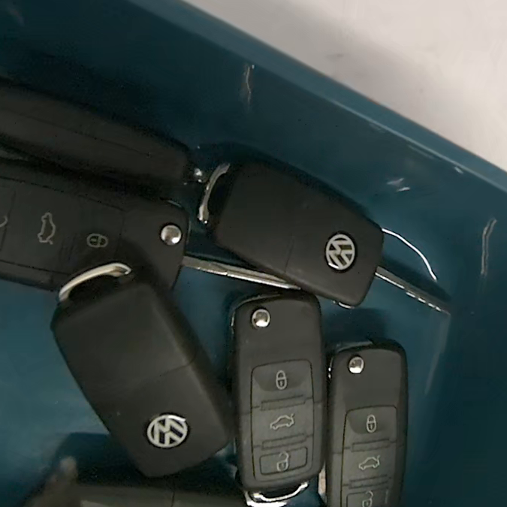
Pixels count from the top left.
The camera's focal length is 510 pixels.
After rotating the picture a whole turn, is the black three-button flip-key fob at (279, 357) on the left or right of the car key at (128, 345)?
Right
If the arm must approach the car key at (128, 345) from the side without crossing over the black three-button flip-key fob in the image, should it come from the left or right?
Left
